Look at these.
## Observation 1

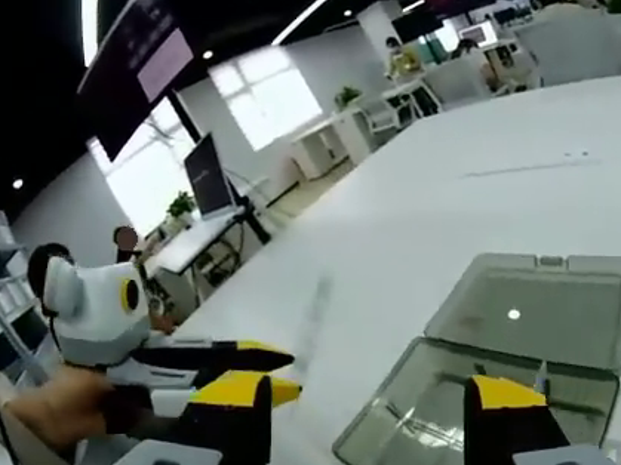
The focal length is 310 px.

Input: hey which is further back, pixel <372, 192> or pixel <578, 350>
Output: pixel <372, 192>
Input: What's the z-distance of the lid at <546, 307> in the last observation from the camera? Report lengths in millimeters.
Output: 189 millimeters
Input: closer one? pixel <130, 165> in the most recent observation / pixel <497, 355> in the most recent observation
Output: pixel <497, 355> in the most recent observation
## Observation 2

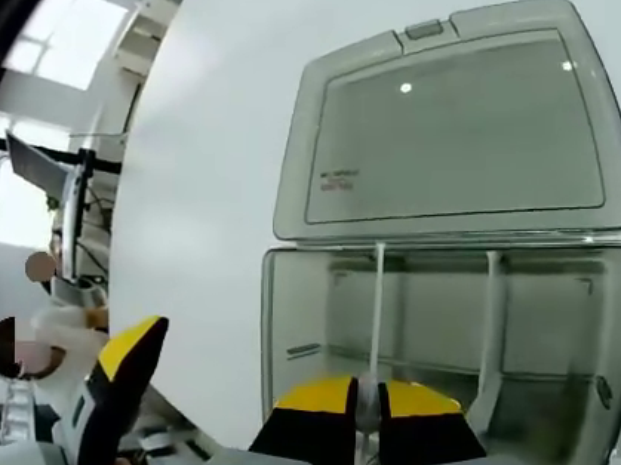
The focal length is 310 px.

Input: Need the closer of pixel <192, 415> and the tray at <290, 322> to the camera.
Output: the tray at <290, 322>
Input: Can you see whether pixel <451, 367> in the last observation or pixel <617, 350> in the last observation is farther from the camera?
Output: pixel <451, 367> in the last observation
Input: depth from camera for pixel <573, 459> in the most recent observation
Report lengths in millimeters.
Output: 77 millimeters
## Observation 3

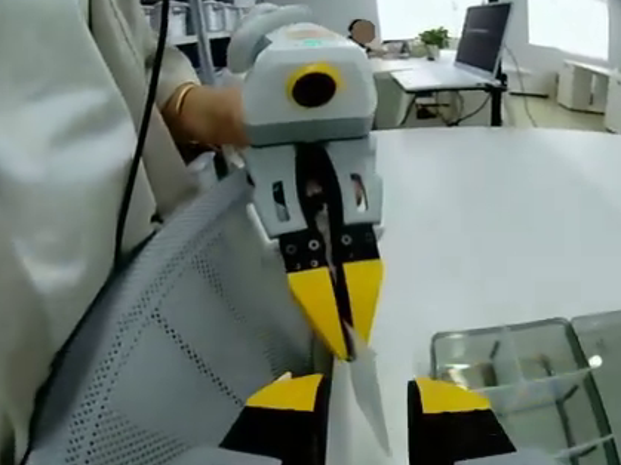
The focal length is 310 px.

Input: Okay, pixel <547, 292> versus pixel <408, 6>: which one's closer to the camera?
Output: pixel <547, 292>
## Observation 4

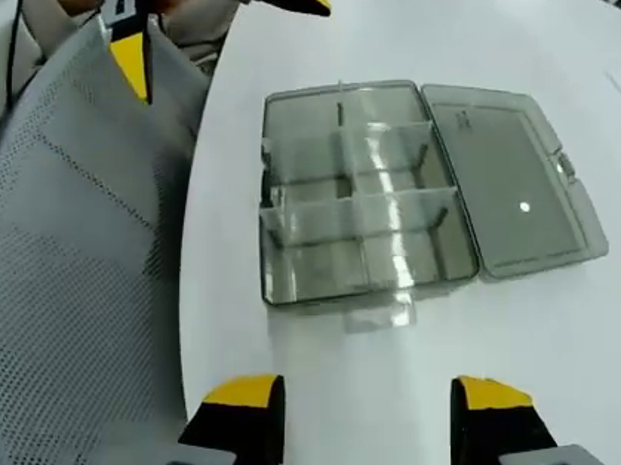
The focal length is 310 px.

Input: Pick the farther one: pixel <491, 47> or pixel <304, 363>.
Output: pixel <491, 47>
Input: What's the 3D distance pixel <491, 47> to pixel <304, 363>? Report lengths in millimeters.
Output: 410 millimeters
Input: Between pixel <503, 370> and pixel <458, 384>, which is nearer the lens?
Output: pixel <458, 384>
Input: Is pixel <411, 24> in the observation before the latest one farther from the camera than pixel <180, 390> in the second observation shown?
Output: yes
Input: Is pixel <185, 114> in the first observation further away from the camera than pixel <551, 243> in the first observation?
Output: yes
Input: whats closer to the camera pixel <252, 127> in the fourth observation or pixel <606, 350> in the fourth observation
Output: pixel <606, 350> in the fourth observation
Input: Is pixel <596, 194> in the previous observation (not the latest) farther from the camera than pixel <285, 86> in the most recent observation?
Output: yes
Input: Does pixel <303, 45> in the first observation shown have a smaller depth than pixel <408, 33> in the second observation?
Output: no
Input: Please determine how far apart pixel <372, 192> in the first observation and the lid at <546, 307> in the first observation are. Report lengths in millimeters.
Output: 550 millimeters
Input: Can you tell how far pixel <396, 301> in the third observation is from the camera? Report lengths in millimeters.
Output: 302 millimeters
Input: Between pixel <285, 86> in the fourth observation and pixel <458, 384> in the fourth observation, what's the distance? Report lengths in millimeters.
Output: 302 millimeters
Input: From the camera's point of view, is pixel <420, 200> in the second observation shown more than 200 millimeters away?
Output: no
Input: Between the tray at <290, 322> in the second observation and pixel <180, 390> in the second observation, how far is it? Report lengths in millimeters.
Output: 261 millimeters
